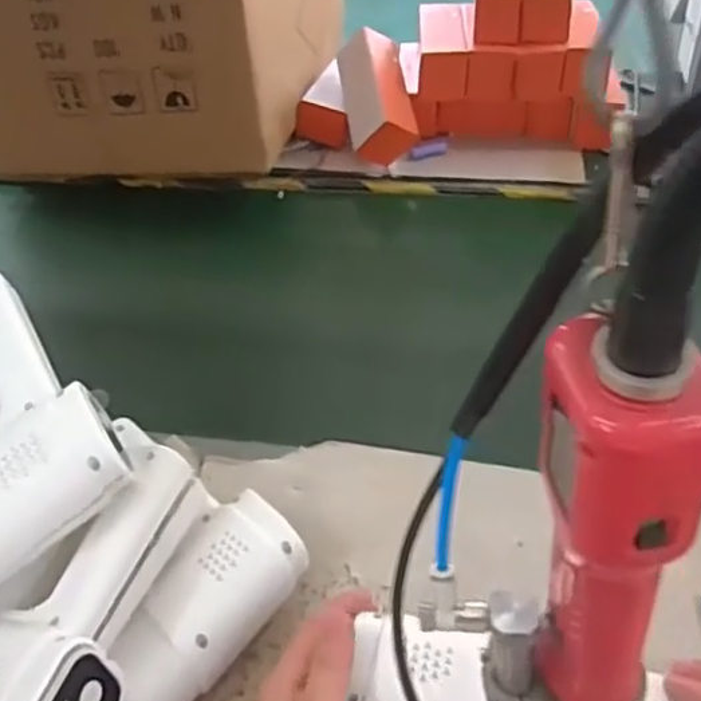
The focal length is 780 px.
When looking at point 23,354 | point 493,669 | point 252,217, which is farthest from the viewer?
point 252,217

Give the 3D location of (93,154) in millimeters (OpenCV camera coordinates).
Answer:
(-312, -238, 906)

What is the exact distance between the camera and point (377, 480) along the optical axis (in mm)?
600

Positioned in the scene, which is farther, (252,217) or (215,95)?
(252,217)

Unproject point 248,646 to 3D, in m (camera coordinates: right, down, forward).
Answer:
(-0.068, 0.191, 0.533)

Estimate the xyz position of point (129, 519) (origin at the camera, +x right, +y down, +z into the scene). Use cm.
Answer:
(-13.2, 9.9, 47.1)

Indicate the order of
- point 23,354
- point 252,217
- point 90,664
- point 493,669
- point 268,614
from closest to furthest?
point 493,669
point 90,664
point 23,354
point 268,614
point 252,217

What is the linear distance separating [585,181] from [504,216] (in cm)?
10.0

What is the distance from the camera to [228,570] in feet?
1.664

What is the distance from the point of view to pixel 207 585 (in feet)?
1.648

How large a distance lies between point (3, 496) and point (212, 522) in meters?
0.148

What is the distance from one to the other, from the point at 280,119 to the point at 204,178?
0.137 metres

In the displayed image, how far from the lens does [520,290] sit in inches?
37.56

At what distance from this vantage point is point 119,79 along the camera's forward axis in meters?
0.837

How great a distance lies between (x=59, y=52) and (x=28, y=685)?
26.82 inches

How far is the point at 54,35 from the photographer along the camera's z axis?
0.818 metres

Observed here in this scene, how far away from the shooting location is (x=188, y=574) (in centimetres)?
50.7

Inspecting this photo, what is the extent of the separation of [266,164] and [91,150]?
8.51 inches

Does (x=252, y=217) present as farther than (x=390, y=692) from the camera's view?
Yes

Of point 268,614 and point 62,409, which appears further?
point 268,614

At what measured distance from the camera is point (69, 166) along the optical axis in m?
0.921

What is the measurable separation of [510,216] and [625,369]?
79.1 centimetres

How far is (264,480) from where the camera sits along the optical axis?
0.623 meters
